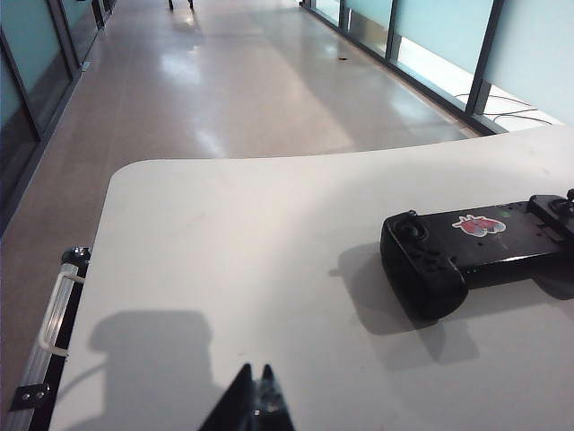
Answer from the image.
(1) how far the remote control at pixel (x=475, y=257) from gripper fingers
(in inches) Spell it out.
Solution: thirteen inches
